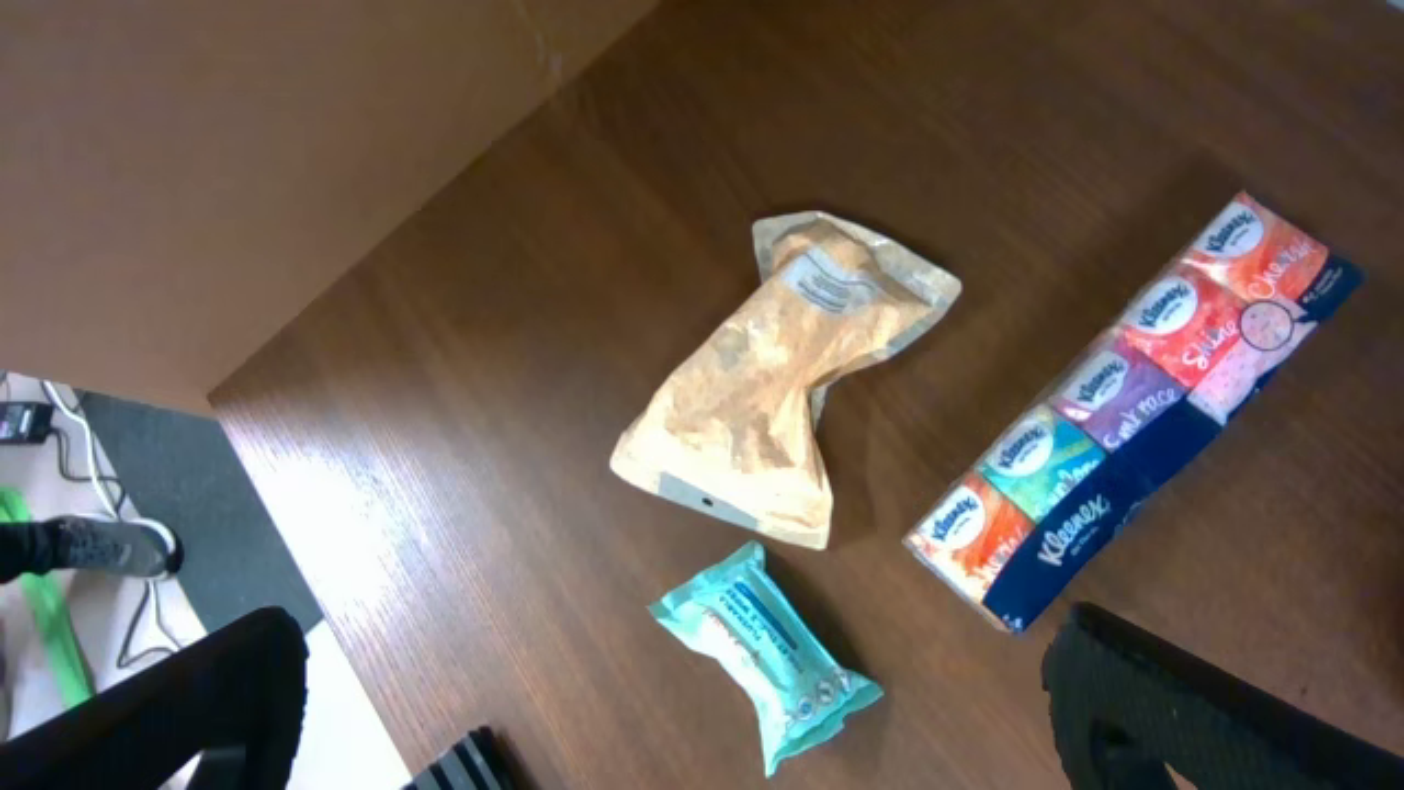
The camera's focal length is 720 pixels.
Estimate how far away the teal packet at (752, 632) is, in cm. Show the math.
Actual span ≈ 11.5 cm
Endpoints: (707, 568), (827, 738)
Span in the image = √((827 - 707)² + (738 - 568)²) = 208 px
Depth = focal length × actual span / span in the image = 720 × 11.5 / 208 = 39.8 cm
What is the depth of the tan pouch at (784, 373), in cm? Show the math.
Actual span ≈ 21.3 cm
Endpoints: (710, 515), (861, 229)
Span in the image = √((861 - 710)² + (515 - 229)²) = 323 px
Depth = focal length × actual span / span in the image = 720 × 21.3 / 323 = 47.5 cm
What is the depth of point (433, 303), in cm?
55.0
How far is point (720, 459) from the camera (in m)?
0.446
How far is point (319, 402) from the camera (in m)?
0.551
